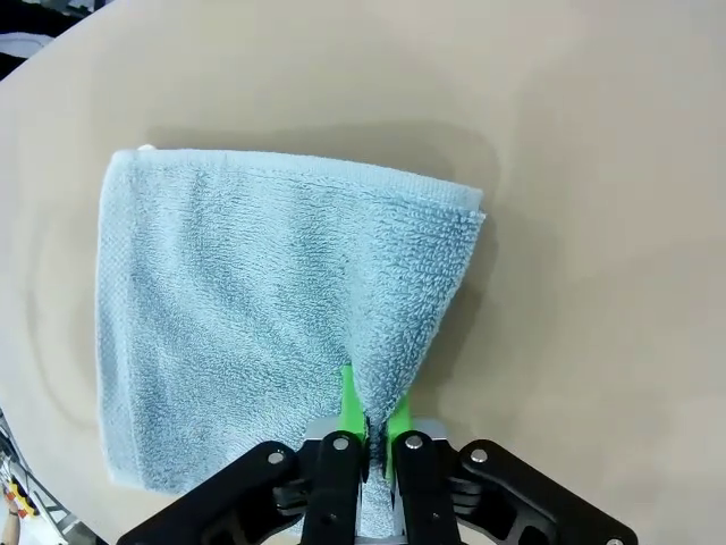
Guess how far the surface at (110, 376) is from the lens. In centimeters, please. Just the number. -> 16.8
Which is closer to the camera if you compare the surface at (103, 26) and the surface at (67, 375)? -> surface at (103, 26)
What's the depth to the surface at (188, 43)? In centimeters, please. Just the number. -> 15.2
Would the surface at (320, 174) be more than 20 cm from the camera in this shot? Write 1 for yes and 0 for no. -> 0
The surface at (418, 248) is less than 6 cm from camera, true? Write 1 for yes and 0 for no. -> 0
Would you say the surface at (221, 298) sits under 30 cm away from the camera? Write 1 for yes and 0 for no. -> 1
Can you estimate how far the surface at (103, 26) is from the surface at (221, 298)? In centimeters, please. Just the number. -> 17.9
